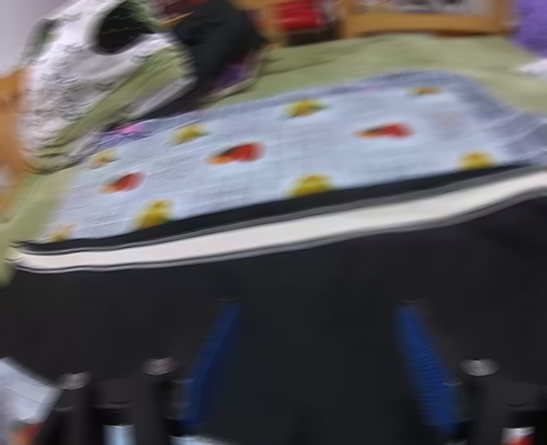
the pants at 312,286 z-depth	29cm
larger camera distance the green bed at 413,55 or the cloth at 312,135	The green bed
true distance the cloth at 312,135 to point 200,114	33cm
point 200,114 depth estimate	70cm
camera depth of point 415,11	151cm
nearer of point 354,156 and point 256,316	Point 256,316
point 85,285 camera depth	37cm
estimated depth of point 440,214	31cm
